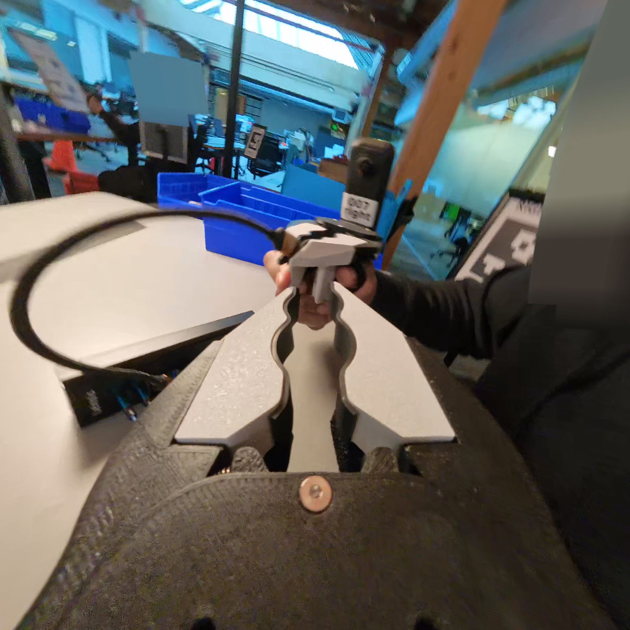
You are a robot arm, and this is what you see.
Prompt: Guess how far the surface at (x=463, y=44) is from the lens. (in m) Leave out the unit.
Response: 1.245

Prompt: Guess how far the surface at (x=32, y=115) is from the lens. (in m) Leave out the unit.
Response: 1.644

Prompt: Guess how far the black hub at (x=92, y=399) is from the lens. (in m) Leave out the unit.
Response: 0.194

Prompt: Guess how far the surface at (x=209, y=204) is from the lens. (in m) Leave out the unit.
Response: 0.453

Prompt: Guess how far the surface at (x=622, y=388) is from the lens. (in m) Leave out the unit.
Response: 0.216

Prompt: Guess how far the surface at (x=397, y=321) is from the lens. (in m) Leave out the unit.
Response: 0.375

